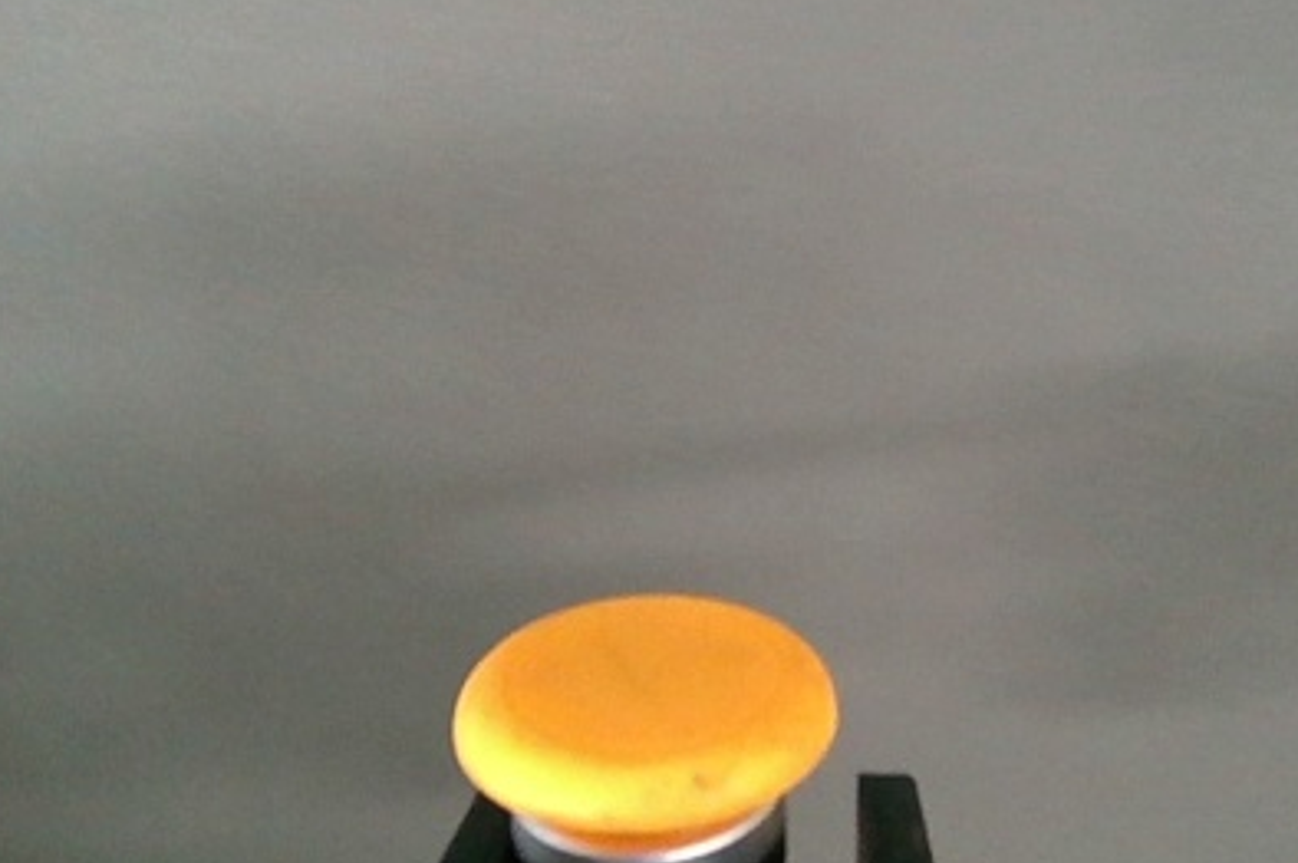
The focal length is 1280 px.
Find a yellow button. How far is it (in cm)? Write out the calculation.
Position in the image: (640, 719)
Edges: (456, 721), (835, 721)
Size in the image = 835 - 456 = 379 px
Actual size ≈ 3.8 cm
Distance = focal length × actual size / size in the image = 1280 × 3.8 / 379 = 12.8 cm
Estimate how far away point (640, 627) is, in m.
0.14
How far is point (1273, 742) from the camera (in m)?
0.29
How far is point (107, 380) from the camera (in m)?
0.27
